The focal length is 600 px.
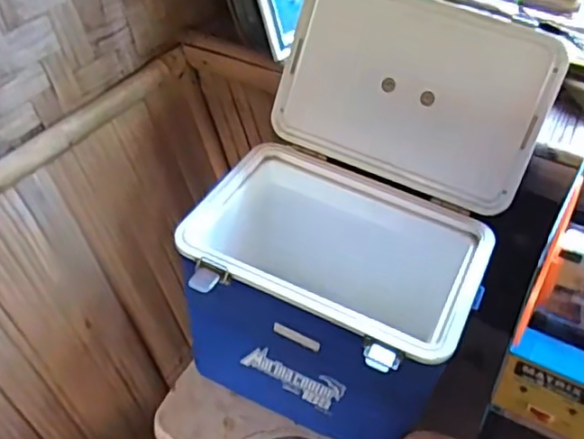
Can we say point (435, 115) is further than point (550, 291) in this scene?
Yes

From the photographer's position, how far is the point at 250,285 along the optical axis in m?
0.723

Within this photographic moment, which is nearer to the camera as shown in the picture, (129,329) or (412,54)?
(412,54)

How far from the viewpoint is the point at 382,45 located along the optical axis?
822mm

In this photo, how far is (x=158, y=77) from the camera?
3.247ft

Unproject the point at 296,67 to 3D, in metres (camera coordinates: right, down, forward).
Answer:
(0.009, -0.221, 0.876)

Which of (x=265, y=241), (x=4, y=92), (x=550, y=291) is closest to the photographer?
(x=550, y=291)

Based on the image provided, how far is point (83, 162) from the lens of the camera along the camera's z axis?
909 mm

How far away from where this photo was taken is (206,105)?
1.069 m

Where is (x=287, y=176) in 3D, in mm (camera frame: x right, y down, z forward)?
(-6, -64, 890)

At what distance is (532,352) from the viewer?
67.6 cm

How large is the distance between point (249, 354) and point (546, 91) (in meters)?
0.534

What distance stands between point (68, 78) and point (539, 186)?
67.9cm

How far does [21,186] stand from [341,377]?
495 millimetres

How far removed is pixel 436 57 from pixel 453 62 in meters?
0.024

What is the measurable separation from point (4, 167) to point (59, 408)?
38.5 cm

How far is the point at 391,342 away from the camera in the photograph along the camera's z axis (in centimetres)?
67.6

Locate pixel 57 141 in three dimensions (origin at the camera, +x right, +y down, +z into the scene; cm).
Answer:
(-32.6, -10.8, 86.5)

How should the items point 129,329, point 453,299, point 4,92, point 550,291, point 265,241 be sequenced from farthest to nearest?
1. point 129,329
2. point 265,241
3. point 4,92
4. point 453,299
5. point 550,291

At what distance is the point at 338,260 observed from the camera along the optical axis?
0.905 meters

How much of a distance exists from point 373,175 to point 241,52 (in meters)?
0.315

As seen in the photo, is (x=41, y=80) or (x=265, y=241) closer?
(x=41, y=80)

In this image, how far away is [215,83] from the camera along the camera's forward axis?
1040 mm
